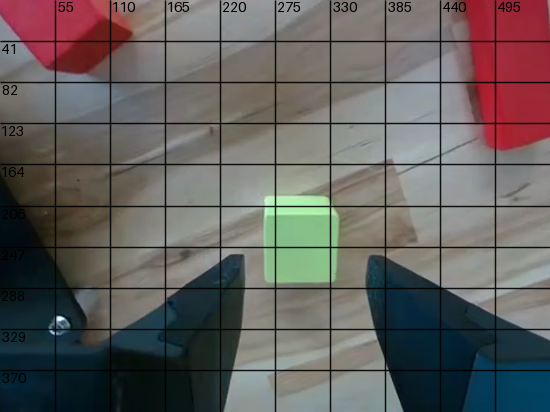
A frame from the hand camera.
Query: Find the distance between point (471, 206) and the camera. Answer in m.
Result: 0.18 meters
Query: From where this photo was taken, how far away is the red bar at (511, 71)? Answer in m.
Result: 0.15 meters
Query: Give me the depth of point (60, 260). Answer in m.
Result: 0.19 meters
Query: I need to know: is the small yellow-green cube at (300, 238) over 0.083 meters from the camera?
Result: Yes
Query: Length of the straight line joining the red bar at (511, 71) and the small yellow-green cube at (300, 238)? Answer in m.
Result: 0.11 meters
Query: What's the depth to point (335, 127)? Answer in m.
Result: 0.17 meters
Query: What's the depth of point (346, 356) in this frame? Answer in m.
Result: 0.20 meters
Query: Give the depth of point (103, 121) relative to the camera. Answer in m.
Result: 0.17 meters
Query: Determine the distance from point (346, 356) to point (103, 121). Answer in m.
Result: 0.17 meters
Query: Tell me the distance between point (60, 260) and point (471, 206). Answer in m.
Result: 0.20 meters
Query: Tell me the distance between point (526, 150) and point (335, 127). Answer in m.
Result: 0.09 meters
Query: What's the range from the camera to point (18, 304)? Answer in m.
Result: 0.16 meters
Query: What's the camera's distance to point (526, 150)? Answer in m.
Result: 0.17 meters
